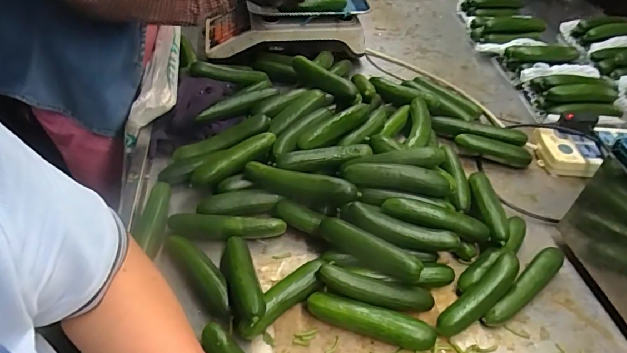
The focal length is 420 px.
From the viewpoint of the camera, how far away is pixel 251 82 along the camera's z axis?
0.766m

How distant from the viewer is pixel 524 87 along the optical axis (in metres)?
0.801

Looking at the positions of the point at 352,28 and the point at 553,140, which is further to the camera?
the point at 352,28

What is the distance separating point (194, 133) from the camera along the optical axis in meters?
0.659

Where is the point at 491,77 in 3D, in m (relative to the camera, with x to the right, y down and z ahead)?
(0.369, -0.204, 0.877)

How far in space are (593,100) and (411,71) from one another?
0.324 metres

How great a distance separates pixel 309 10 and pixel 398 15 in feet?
1.351

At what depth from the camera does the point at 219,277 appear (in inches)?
19.07

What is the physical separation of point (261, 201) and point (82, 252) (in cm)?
29.8

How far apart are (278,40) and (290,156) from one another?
1.088ft

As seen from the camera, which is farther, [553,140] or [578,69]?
[578,69]

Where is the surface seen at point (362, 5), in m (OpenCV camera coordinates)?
(0.093, -0.327, 0.809)

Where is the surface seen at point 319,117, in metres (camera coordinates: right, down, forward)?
(0.010, -0.088, 0.637)

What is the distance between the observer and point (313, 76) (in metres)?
0.715

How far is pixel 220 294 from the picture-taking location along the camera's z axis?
0.468 m

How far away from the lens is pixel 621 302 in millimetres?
498

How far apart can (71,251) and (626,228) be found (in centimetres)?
63.2

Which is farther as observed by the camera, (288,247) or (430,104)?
(430,104)

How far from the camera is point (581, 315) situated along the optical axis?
501 mm

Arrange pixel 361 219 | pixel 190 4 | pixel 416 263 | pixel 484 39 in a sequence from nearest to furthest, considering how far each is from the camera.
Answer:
1. pixel 416 263
2. pixel 361 219
3. pixel 190 4
4. pixel 484 39

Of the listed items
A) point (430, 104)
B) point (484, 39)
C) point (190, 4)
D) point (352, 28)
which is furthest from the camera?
point (484, 39)

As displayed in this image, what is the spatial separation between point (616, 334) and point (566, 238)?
0.126m

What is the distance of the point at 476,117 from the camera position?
0.749 meters
